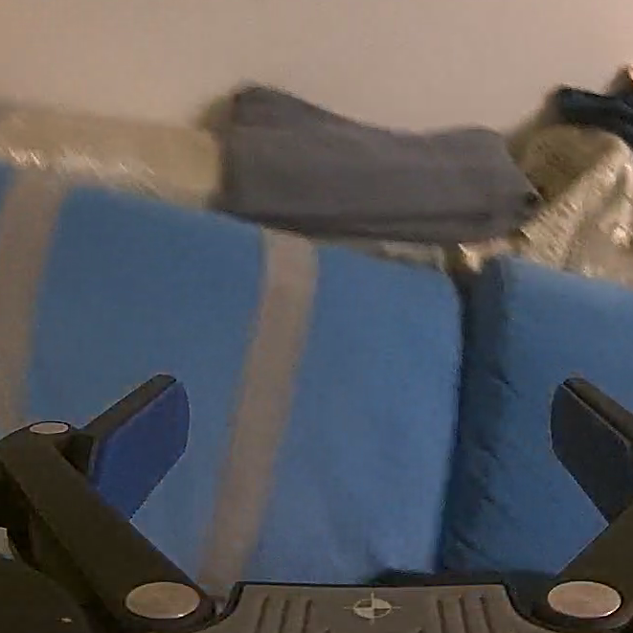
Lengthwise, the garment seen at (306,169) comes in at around 30.5 cm.
